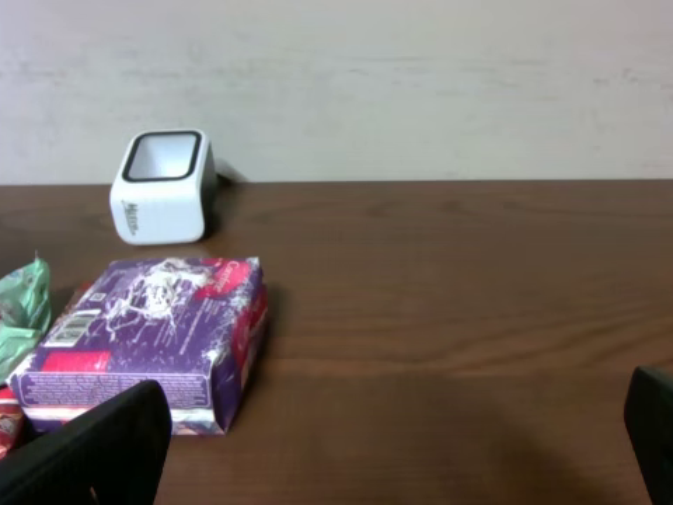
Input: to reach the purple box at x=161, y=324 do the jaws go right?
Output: no
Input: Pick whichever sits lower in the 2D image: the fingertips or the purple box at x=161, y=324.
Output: In the 2D image, the fingertips appear lower than the purple box at x=161, y=324.
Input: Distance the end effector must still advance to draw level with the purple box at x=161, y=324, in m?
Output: 0.16 m from the fingertips.
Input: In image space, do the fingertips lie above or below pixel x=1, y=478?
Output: In the image, the fingertips are above pixel x=1, y=478.
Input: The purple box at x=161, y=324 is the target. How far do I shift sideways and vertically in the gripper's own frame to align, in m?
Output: It's 0.14 m to the left and 0.08 m down.
